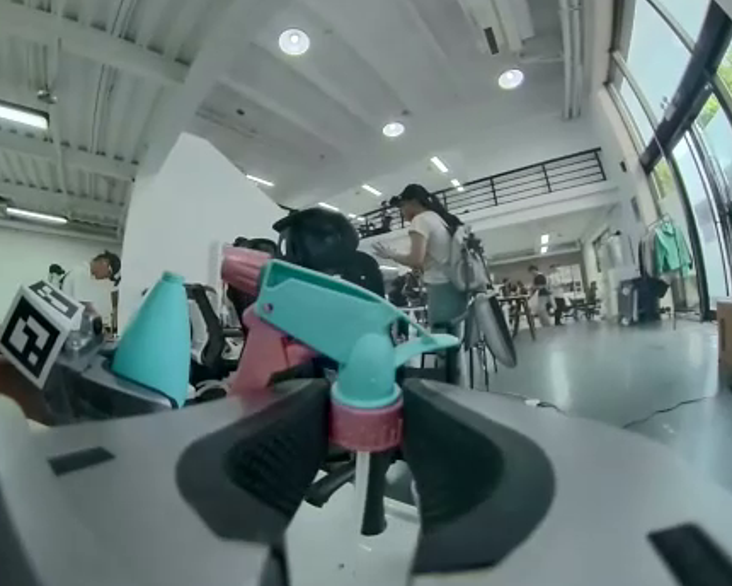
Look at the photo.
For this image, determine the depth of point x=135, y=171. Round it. 2.4 m.
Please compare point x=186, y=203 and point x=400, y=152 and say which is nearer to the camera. Point x=186, y=203.
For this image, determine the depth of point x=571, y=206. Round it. 4.2 m.
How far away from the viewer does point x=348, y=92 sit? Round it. 4.3 m.
